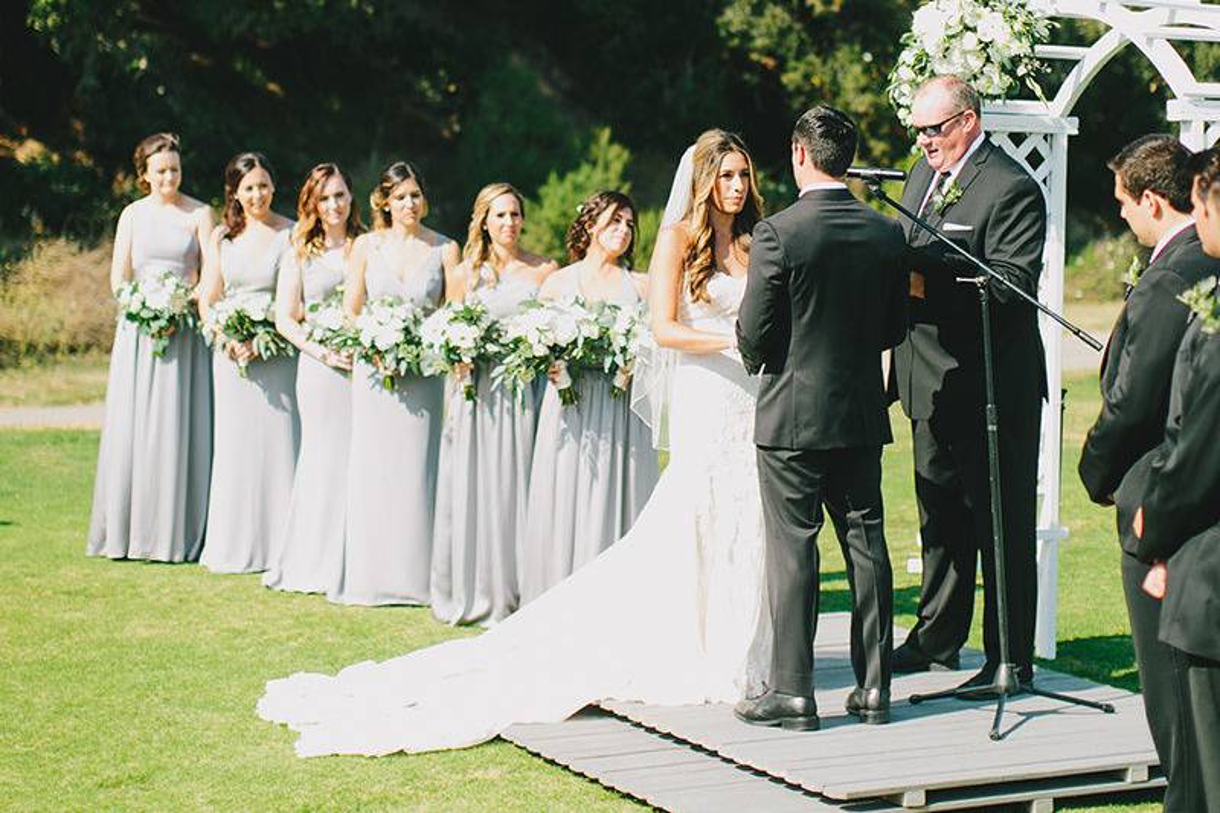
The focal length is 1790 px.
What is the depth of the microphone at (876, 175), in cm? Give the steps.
Opposite edges: (846, 175), (906, 176)
Physical span parallel to the image plane ≈ 23.0 cm
Span in pixels = √((906 - 846)² + (176 - 175)²) = 60 px
Depth = focal length × physical span / span in pixels = 1790 × 23.0 / 60 = 686.2 cm
